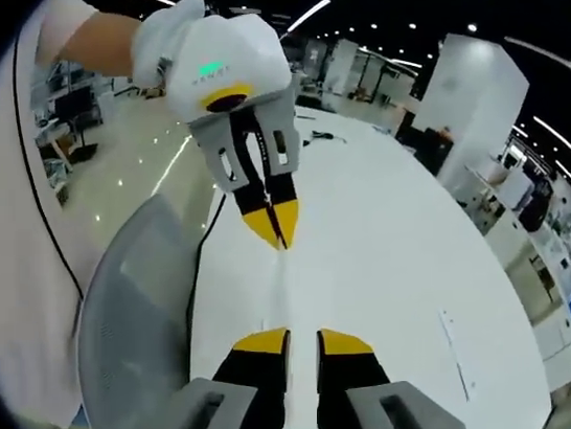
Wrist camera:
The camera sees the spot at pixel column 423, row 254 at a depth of 59.0 centimetres.
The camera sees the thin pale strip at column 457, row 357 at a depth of 32.9 centimetres.
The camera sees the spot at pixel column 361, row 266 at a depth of 51.4 centimetres.
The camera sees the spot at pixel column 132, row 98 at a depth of 410.0 centimetres.
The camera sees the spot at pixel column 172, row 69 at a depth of 8.7 centimetres.
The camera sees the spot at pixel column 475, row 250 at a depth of 67.3 centimetres.
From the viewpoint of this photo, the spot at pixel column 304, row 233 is 56.1 centimetres away.
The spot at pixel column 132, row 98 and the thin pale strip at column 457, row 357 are 671.1 centimetres apart.
